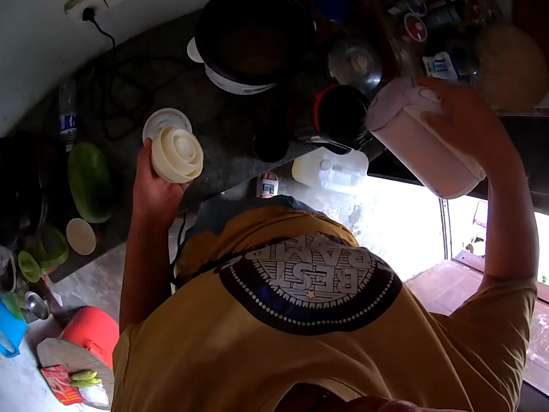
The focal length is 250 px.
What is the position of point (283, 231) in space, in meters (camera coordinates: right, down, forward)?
(0.013, 0.038, 0.374)

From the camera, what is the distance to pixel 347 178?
3.680ft

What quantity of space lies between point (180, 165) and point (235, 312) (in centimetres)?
21.9

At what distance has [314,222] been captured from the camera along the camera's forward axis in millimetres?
396

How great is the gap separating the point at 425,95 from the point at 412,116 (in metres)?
0.046

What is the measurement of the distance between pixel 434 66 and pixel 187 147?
3.157 feet

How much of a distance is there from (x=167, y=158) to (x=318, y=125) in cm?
35.0

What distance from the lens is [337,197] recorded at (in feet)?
4.870

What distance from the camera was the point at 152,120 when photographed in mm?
645

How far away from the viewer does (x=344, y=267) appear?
245mm

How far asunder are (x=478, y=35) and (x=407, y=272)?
5.805 ft

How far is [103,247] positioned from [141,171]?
0.531 m

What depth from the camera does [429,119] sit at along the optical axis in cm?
28.3

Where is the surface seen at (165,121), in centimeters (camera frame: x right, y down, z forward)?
(-32.2, -23.9, 65.6)

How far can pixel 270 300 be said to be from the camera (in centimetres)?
21.8

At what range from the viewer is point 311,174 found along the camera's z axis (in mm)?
1103

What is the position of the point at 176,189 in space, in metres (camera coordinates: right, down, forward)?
(-0.167, -0.026, 0.404)

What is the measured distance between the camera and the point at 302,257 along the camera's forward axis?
247mm
